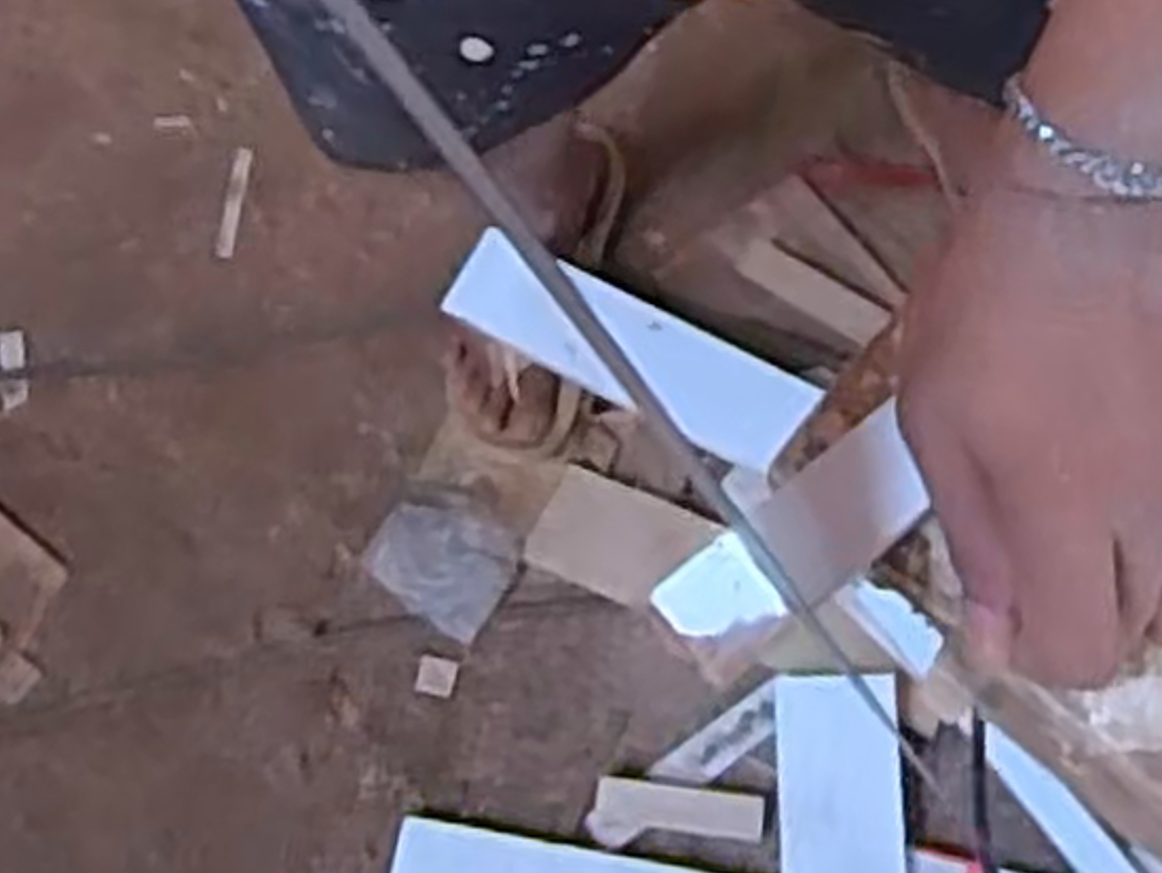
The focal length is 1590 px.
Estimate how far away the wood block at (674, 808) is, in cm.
110.8
